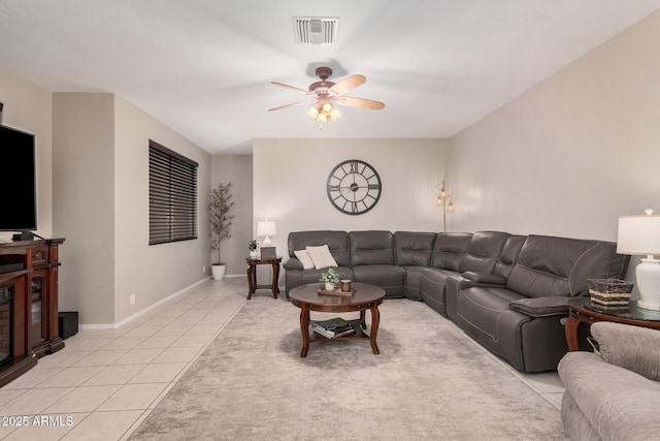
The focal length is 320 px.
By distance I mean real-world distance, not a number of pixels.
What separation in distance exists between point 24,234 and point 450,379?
11.9ft

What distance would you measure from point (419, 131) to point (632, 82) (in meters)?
3.07

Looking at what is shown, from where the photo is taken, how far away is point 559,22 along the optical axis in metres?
2.32

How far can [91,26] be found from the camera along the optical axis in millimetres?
2326

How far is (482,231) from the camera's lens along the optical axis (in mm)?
4223

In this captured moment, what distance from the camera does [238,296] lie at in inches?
196

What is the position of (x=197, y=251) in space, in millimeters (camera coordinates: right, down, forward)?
(-2459, 574, 5902)

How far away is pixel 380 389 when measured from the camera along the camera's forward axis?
2.19 metres

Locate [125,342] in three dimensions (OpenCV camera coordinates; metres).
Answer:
(-2.01, 1.20, 3.12)

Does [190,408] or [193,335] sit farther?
[193,335]

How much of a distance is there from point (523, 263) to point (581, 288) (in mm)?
779

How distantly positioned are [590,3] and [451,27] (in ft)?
2.86

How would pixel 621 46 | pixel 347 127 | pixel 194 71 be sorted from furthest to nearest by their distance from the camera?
pixel 347 127 → pixel 194 71 → pixel 621 46

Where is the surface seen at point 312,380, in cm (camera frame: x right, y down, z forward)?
(-12, 117, 233)

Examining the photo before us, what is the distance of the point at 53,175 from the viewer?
346cm

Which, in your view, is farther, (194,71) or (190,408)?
(194,71)

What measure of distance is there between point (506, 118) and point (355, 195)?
8.57 ft

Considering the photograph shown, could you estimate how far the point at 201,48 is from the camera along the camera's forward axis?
263cm

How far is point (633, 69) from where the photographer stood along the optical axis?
2367mm

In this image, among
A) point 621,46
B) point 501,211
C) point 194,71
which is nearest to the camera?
point 621,46

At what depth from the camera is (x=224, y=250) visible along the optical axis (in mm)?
6727

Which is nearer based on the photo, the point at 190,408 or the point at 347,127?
the point at 190,408

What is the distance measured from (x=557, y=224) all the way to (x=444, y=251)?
6.00 ft
